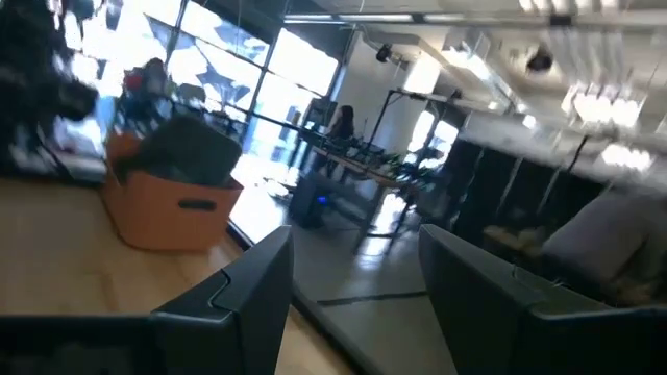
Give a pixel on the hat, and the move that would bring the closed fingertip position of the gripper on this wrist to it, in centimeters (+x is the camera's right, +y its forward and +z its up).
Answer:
(187, 151), offset (-27.4, 50.6, 8.4)

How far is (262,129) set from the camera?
4.53 meters

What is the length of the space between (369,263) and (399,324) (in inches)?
44.40

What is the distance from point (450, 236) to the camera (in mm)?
95

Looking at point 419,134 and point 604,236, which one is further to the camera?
point 419,134

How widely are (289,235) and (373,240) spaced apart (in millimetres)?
4481

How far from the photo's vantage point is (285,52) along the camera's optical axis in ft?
14.67

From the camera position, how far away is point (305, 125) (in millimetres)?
4659

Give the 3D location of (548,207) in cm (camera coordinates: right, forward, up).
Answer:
(200.7, 310.6, -19.0)

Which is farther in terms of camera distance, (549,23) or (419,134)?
(419,134)

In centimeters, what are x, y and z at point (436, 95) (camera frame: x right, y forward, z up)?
(139.6, 451.5, 122.9)

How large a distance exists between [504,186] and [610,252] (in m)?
1.27

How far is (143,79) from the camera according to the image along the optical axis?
352.9 cm

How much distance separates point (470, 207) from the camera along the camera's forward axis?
11.339 feet

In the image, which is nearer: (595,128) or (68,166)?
(68,166)

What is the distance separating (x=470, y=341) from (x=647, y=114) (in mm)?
4646

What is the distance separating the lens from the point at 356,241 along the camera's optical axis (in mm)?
4350

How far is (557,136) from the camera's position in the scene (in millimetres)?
3768
